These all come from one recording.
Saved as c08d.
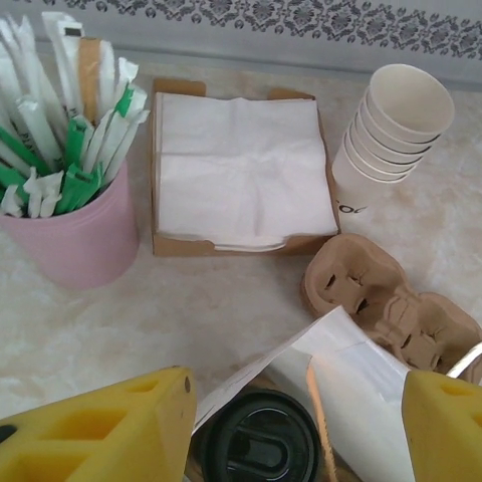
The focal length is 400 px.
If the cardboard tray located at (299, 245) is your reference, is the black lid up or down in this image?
down
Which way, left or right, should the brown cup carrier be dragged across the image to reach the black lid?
left
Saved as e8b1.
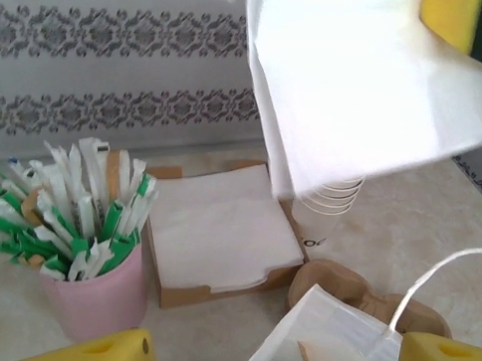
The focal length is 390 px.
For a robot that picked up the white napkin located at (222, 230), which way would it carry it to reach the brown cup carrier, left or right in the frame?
right
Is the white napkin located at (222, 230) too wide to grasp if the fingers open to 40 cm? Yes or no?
no
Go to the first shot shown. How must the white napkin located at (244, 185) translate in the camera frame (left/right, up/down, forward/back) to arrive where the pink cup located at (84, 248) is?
11.8 cm left, 7.1 cm down, 12.6 cm back
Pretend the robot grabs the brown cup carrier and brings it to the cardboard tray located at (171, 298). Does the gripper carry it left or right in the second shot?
left
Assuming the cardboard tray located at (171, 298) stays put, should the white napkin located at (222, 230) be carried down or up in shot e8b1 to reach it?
down
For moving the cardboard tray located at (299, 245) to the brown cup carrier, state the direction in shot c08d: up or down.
down
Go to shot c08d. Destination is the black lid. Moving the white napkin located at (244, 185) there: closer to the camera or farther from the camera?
closer
